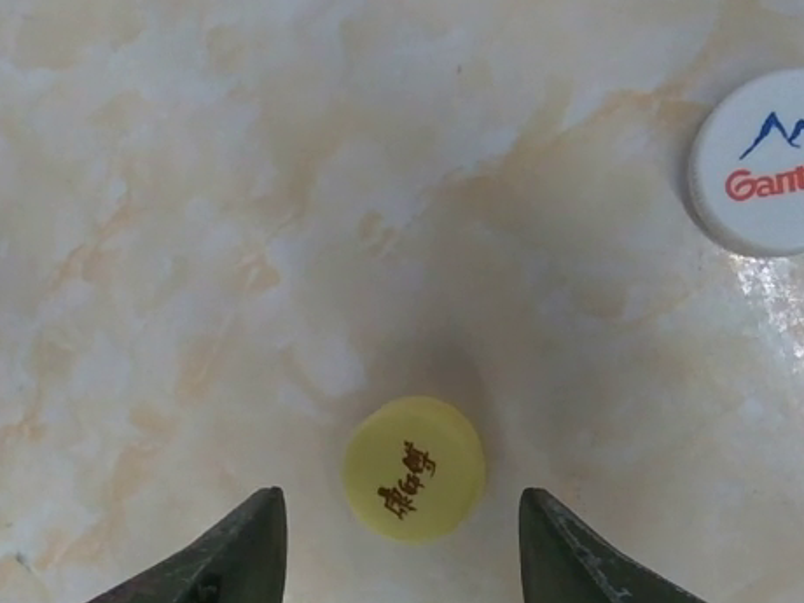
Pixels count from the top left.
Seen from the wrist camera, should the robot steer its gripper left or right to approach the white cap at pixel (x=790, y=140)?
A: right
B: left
A
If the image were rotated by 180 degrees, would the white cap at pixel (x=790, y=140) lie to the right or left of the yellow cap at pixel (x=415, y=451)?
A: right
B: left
B
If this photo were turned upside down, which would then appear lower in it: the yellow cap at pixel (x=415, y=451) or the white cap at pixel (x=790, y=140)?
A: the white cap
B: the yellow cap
A
